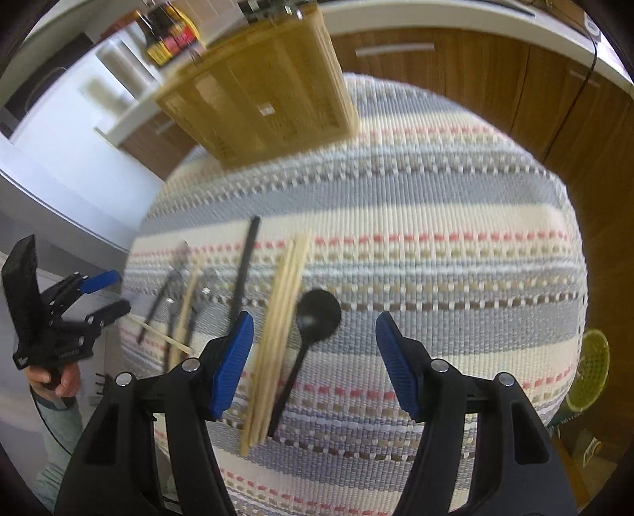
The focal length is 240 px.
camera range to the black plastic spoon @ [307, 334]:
19.3 cm
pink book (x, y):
pink book not found
